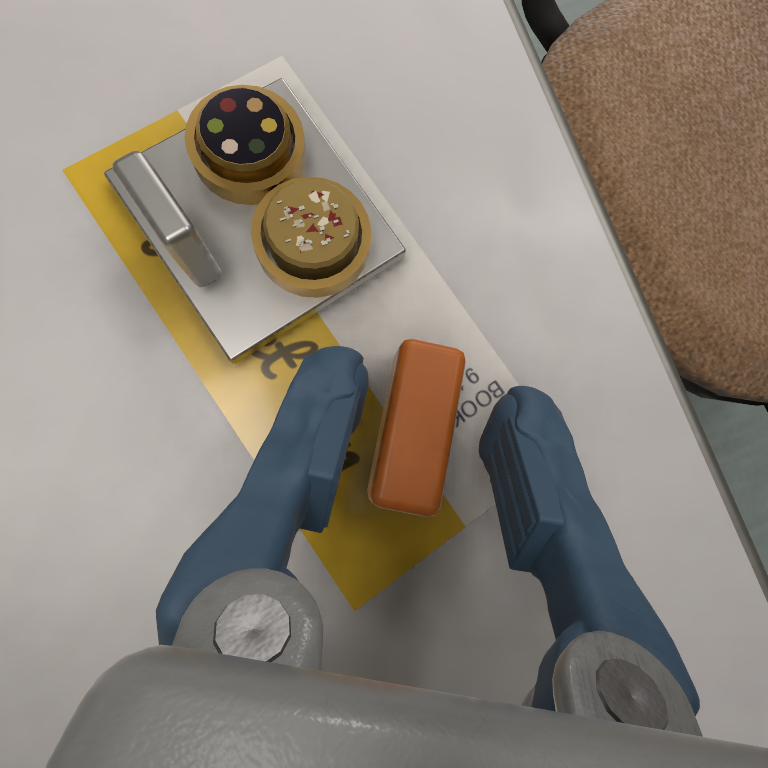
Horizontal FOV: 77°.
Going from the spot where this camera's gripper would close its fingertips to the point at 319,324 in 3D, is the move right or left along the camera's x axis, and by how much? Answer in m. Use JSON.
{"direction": "left", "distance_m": 0.029}

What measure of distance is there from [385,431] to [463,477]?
0.03m

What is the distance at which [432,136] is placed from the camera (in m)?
0.15

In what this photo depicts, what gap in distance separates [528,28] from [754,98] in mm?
751

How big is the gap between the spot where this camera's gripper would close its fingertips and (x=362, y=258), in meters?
0.04

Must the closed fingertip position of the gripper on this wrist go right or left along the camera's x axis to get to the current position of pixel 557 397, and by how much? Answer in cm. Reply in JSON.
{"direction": "right", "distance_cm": 4.1}

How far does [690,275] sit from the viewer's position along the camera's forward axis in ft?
1.48

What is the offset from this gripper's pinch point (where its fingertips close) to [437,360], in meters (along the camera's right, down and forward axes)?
(0.003, -0.012, 0.001)

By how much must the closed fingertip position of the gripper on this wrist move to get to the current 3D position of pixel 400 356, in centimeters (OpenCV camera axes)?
(-0.6, -1.3, 0.2)

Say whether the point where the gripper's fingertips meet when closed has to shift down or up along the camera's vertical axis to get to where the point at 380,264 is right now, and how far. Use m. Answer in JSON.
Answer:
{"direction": "up", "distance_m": 0.040}

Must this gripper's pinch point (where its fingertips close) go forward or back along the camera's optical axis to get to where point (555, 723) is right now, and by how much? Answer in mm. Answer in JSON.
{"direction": "back", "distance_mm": 77}

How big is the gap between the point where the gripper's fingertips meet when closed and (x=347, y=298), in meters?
0.04

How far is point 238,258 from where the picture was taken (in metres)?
0.14

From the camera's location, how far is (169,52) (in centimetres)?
15.0

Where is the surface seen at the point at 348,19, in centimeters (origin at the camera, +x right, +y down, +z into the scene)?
(-1.2, -11.9, 15.8)

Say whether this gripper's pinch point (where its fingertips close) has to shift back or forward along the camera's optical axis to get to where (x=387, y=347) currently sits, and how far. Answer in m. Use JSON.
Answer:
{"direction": "forward", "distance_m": 0.019}

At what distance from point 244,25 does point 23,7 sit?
0.07 m

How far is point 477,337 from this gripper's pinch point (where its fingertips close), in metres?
0.03

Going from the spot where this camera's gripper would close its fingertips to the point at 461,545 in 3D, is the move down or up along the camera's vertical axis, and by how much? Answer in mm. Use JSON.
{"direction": "down", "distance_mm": 40}

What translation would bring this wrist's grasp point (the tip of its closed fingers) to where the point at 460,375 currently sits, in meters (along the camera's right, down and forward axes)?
(0.009, -0.008, 0.002)
